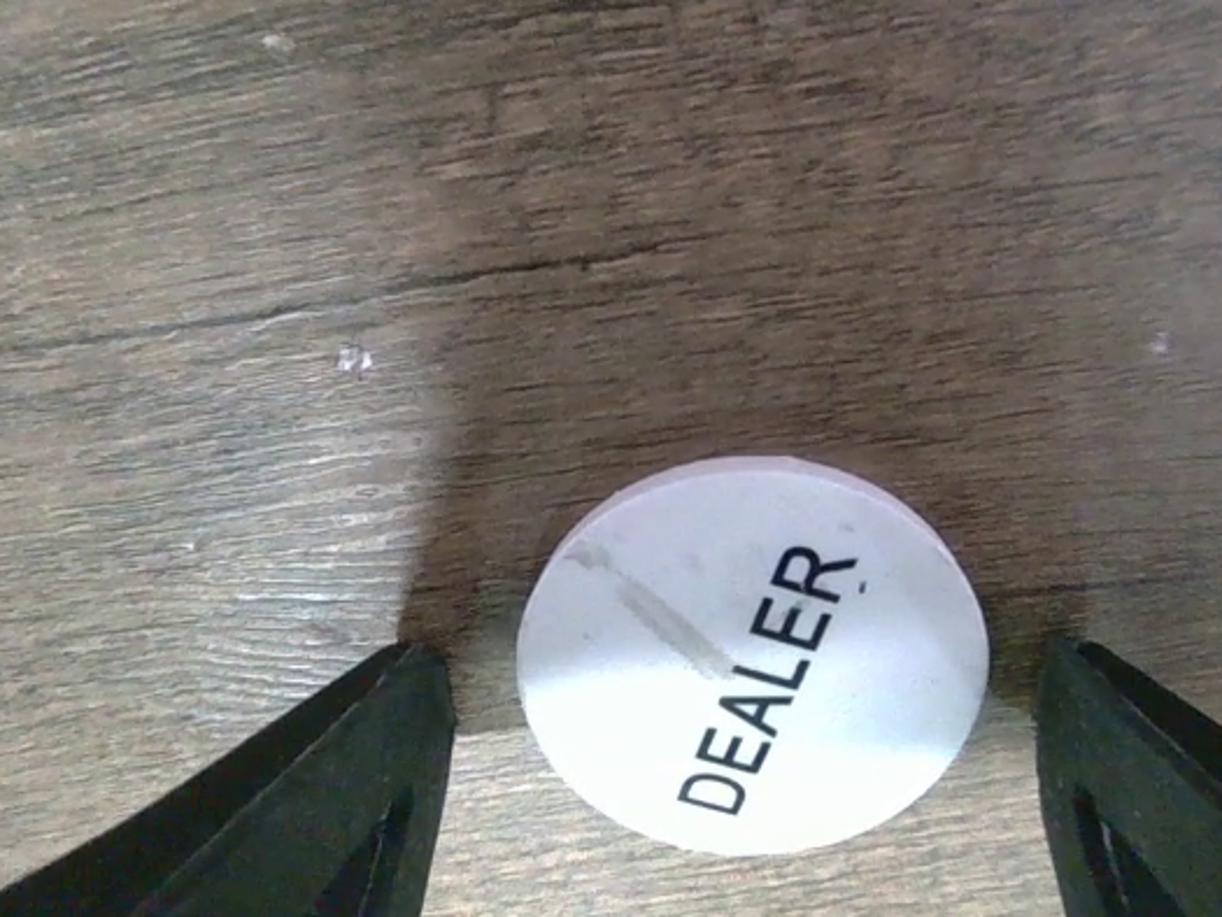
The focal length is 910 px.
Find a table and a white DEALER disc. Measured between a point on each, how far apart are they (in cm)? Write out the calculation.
Table: at (685, 94), depth ≈ 7.5 cm
White DEALER disc: at (757, 648), depth ≈ 9.2 cm
Offset in the image plane ≈ 5.1 cm
Depth offset = 9.2 - 7.5 = 1.7 cm
Total distance = sqrt(offset in the image plane^2 + depth offset^2) = sqrt(5.1^2 + 1.7^2) = 5.4 cm
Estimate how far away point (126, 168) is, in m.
0.076
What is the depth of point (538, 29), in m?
0.073
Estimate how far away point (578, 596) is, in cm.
9.0
